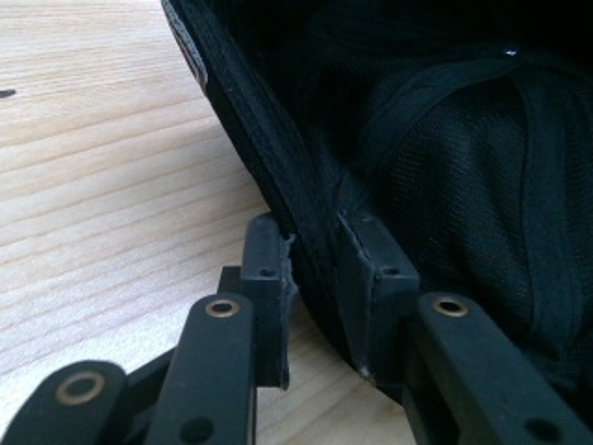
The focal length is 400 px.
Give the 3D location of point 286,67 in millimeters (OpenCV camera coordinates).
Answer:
(-4, -53, 138)

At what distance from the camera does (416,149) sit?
0.100 m

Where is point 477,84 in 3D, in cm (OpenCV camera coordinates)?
(4.4, -3.4, 10.0)

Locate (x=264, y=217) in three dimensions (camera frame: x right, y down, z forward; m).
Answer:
(-0.008, -0.001, 0.100)

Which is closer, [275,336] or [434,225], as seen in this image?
[275,336]

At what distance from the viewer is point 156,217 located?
129 millimetres

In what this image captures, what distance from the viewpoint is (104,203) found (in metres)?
0.127

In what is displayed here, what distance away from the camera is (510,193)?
0.114 m

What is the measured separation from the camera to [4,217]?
11.5 cm

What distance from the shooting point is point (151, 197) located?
0.433 ft

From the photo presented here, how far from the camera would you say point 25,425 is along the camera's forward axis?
0.048 meters

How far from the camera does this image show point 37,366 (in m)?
0.099

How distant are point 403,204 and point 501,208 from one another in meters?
0.032

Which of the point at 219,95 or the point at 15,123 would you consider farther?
the point at 15,123

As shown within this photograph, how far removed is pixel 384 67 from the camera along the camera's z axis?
11.1 centimetres

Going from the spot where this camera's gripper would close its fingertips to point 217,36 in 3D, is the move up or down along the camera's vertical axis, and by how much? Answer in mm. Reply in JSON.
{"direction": "up", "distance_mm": 46}

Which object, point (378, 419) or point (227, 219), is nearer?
point (378, 419)

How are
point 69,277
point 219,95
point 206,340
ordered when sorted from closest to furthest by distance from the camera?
1. point 206,340
2. point 219,95
3. point 69,277

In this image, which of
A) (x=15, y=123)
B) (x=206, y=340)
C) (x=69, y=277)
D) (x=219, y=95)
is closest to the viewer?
(x=206, y=340)

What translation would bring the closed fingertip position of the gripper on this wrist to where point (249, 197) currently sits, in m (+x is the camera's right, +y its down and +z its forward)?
(-0.019, -0.016, 0.028)

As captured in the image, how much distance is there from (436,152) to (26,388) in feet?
0.397

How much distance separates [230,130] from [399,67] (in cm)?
5.0

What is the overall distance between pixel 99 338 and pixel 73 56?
11.5cm

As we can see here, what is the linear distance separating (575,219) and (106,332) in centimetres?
13.5

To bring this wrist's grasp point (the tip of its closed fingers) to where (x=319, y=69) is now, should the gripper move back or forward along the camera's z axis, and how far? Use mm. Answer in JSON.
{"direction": "forward", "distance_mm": 20}

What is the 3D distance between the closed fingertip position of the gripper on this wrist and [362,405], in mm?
47

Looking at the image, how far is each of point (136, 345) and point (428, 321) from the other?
3.13 inches
